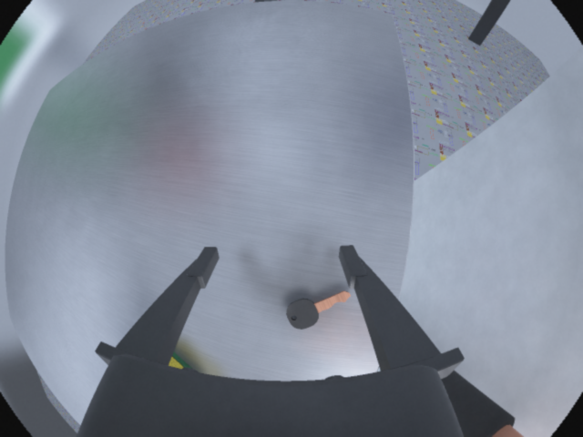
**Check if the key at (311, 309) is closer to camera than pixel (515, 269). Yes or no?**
yes

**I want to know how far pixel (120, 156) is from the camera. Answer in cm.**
17.5 centimetres

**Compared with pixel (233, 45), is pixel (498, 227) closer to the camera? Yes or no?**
no

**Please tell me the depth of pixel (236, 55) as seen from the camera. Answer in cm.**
18.0 centimetres

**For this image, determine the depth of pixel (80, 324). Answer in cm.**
15.2 centimetres

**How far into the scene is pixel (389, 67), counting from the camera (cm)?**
16.4 centimetres

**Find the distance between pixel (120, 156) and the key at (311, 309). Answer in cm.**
24.9 centimetres

